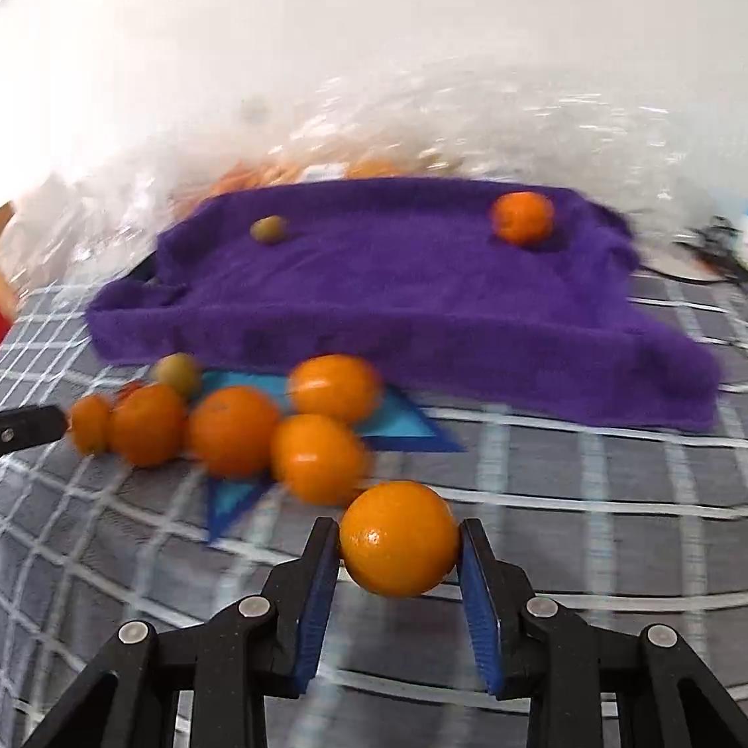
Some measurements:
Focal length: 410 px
Question: If a grayscale depth render shows close things white and distant things black, which would be whiter, the orange at 398,536 or the small fruit at 336,386?
[a] the orange [b] the small fruit
Answer: a

Question: Suppose the lens is sharp at the distance of the small fruit at 336,386. Is the orange at 398,536 blurry from being behind the focus or in front of the focus?
[a] behind the focus [b] in front of the focus
Answer: b

Question: Sorting the small fruit at 336,386 and the orange at 398,536 by pixel row counted from the top, largest first, which ends up first in the list: the orange at 398,536 or the small fruit at 336,386?
[a] the orange [b] the small fruit
Answer: a

